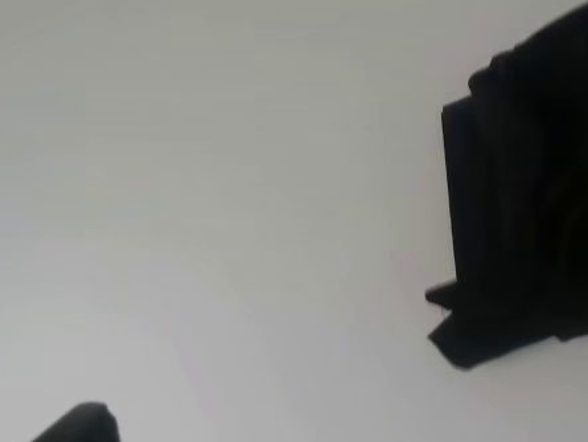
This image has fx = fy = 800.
Seen from the camera, point (37, 380) lies at a depth of 0.445 metres.
Seen from the camera, point (107, 266) lies at a depth of 0.447 metres.
Seen from the camera, point (344, 253) lies at a depth of 0.427 metres.
Seen from the camera, point (69, 176) lies at a depth of 0.458 metres.
